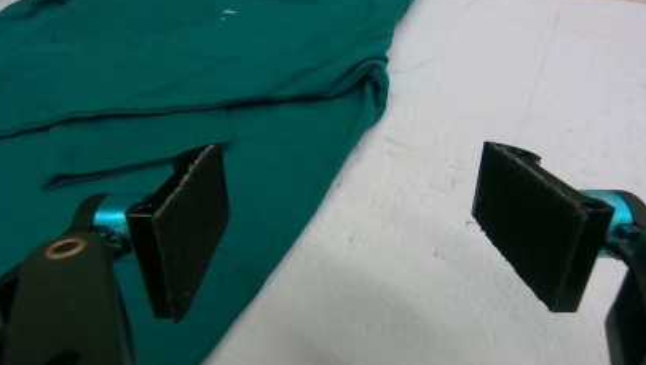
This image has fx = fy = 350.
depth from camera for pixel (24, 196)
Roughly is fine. approx. 181mm
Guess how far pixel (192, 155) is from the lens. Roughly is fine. approx. 97mm
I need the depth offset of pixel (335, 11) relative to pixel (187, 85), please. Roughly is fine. approx. 66mm
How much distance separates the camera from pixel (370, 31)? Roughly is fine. approx. 275mm
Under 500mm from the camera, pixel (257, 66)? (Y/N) Y
